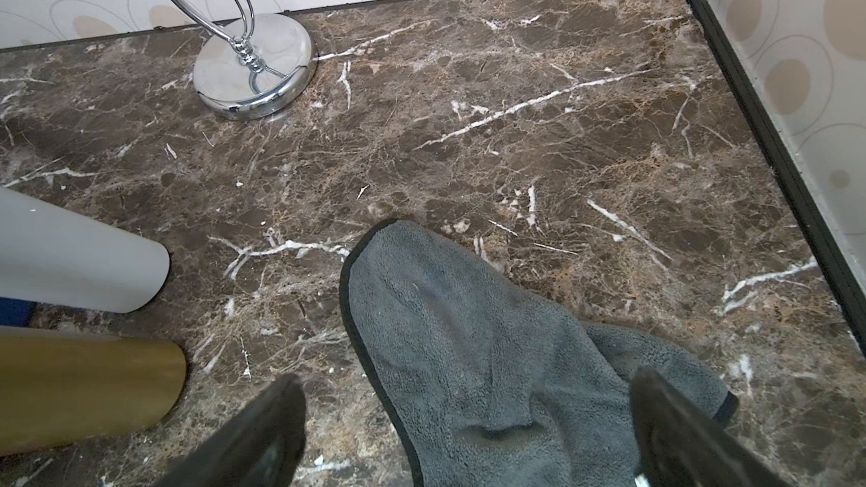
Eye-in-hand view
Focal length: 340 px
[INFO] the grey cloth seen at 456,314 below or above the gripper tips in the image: Above
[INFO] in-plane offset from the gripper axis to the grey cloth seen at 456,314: Left by 0.01 m / down by 0.12 m
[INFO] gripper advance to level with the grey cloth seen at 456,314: 0.15 m
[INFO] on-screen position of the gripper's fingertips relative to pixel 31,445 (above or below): Above
